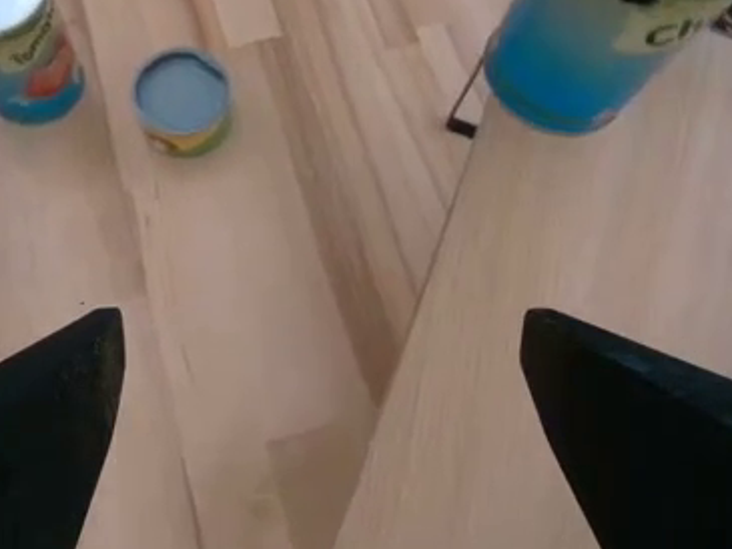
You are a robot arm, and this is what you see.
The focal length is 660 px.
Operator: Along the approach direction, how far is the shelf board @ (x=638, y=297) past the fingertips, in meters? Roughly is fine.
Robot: I'd say 0.14 m.
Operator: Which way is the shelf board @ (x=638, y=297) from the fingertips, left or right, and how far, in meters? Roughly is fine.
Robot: Roughly 0.14 m right.
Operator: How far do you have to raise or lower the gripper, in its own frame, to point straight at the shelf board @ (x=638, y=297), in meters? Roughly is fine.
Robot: You'd move 0.06 m down.
